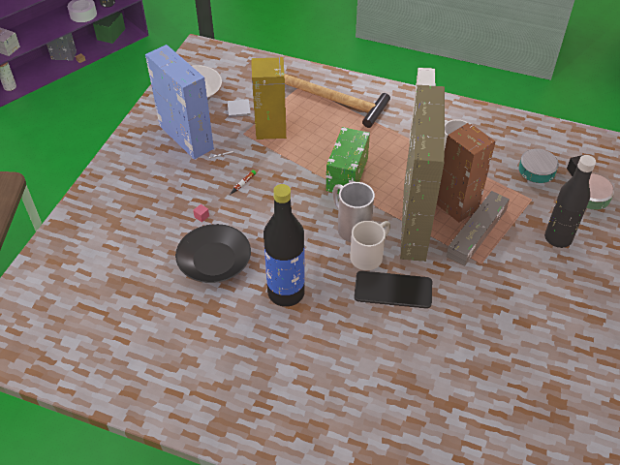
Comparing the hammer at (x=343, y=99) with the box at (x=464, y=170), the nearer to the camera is the box.
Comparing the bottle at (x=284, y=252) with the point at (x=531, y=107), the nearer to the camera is the bottle at (x=284, y=252).
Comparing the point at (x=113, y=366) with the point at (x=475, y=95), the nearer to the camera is the point at (x=113, y=366).
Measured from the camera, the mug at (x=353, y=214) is 160 centimeters away.
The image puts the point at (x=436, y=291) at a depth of 159 centimeters.
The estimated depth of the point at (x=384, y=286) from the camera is 158 centimeters.
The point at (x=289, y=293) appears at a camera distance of 153 centimeters.
